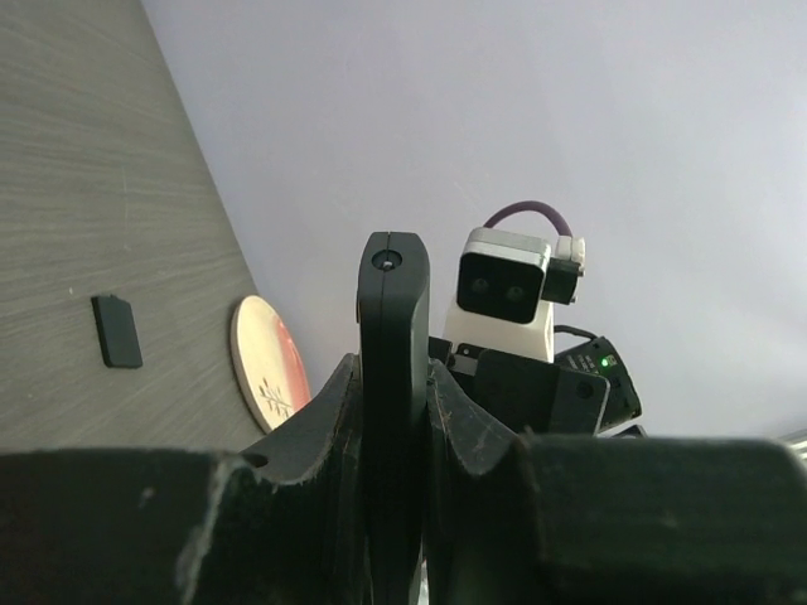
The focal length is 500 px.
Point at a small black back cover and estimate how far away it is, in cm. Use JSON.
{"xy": [114, 311], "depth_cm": 38.6}
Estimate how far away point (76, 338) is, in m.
0.342
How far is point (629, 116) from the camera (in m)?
0.726
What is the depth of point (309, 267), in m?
0.761
